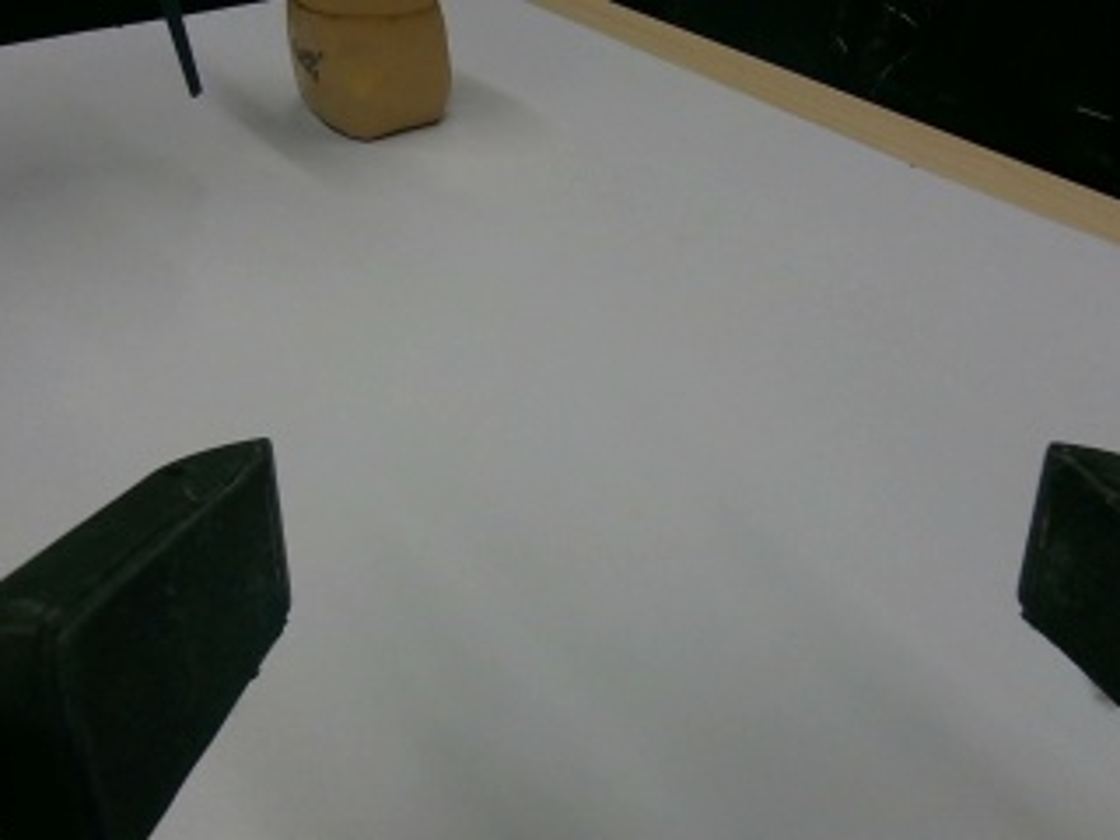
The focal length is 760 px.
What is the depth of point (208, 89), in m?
0.405
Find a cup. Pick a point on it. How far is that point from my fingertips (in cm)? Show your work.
Where the fingertips would meet: at (646, 463), depth ≈ 11.2 cm
Cup: at (369, 61), depth ≈ 34.5 cm
Ahead = object depth − fingertip depth = 34.5 − 11.2 = 23.3 cm
Right of the fingertips ≈ -10.8 cm
Down from the fingertips ≈ -16.9 cm
Distance = √(ahead² + right² + down²) = √(23.3² + (-10.8)² + (-16.9)²) = 30.7 cm
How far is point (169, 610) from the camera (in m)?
0.066
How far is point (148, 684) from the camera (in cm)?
6.3
